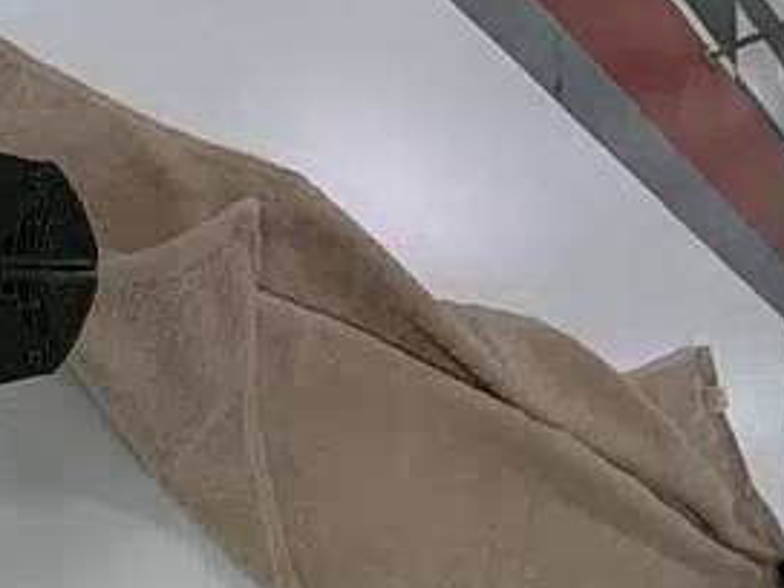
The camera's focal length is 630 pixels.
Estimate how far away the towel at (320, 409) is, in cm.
36.6
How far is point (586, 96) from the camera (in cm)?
230.6
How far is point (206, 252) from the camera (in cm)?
33.5
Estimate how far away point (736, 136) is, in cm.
312.0
